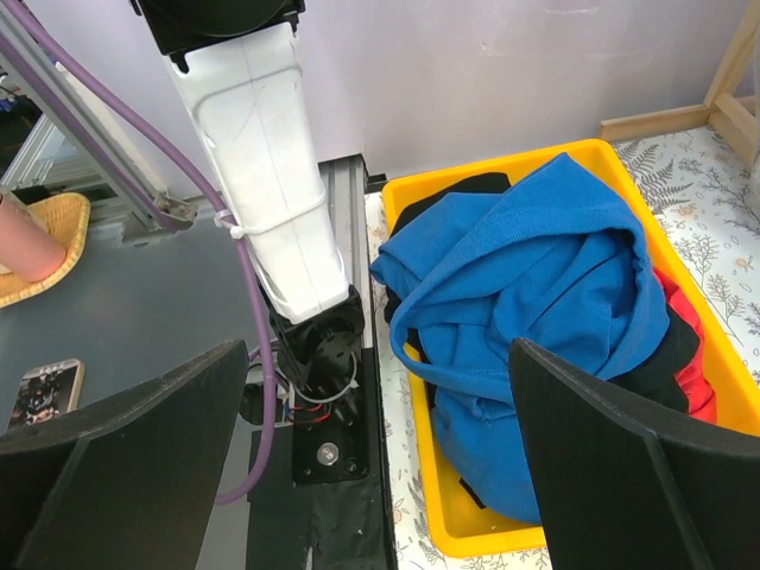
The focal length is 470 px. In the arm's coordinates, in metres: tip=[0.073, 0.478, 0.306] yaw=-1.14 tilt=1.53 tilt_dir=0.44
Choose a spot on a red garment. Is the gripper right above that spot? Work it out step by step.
Red garment: at (701, 394)
Going straight down, the gripper lands at: (439, 509)
Offset right in the picture ≈ 0.201 m
Offset up in the picture ≈ 0.075 m
Picture right, in the arm's axes = (cos(yaw), sin(yaw)) = (cos(-1.14), sin(-1.14)) = (0.418, -0.909)
Picture up, in the arm's axes = (-sin(yaw), cos(yaw)) = (0.909, 0.418)
Move = offset right × picture right + offset up × picture up = 0.201 × (0.418, -0.909) + 0.075 × (0.909, 0.418) = (0.152, -0.151) m
Target = tip + move = (0.073, 0.478) + (0.152, -0.151) = (0.225, 0.327) m
Length of the move = √(0.152² + (-0.151)²) = 0.214 m
Lined up (within 0.02 m)? 0.214 ≥ 0.02, so no
